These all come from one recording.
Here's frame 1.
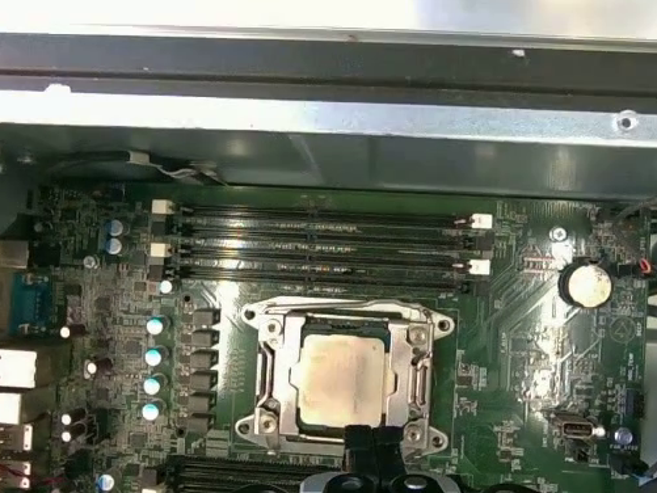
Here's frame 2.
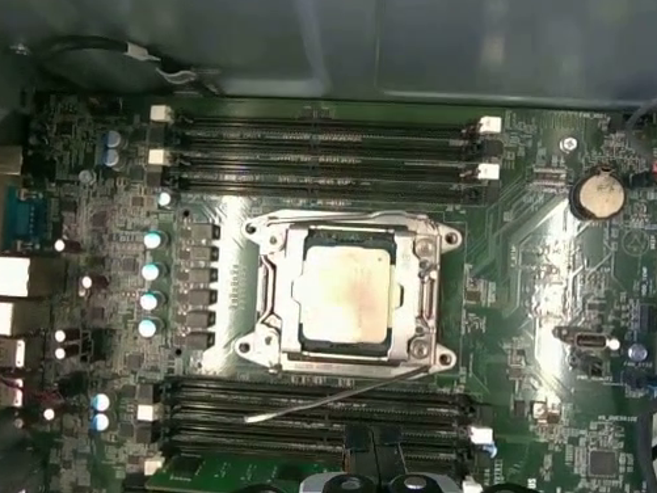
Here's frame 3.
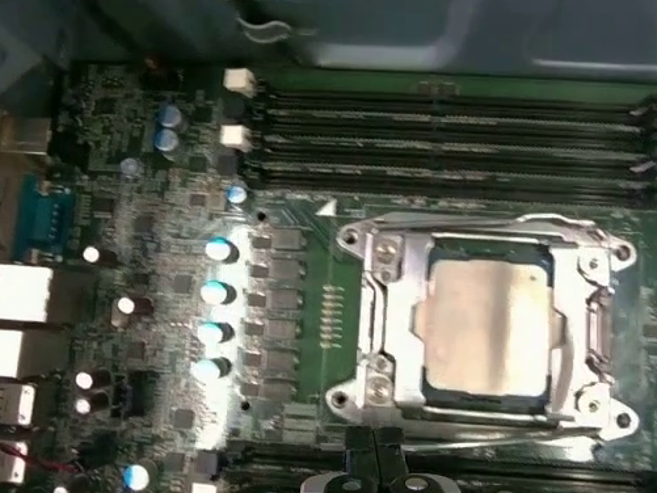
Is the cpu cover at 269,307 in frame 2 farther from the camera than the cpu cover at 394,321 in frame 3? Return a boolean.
true
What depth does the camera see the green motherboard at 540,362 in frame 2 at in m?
0.237 meters
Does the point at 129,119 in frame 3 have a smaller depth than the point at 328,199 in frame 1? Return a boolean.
true
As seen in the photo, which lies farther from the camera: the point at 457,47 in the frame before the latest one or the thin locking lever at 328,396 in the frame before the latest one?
the thin locking lever at 328,396 in the frame before the latest one
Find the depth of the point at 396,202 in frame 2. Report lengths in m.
0.242 meters
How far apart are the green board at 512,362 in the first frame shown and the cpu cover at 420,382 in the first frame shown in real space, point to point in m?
0.046 meters
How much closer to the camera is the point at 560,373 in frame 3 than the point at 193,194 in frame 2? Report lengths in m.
0.084 meters
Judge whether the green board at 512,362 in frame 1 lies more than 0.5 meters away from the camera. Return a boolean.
false
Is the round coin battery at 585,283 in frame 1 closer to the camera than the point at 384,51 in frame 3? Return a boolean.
false
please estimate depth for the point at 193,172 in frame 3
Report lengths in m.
0.190 meters
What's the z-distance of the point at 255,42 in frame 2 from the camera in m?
0.197 meters
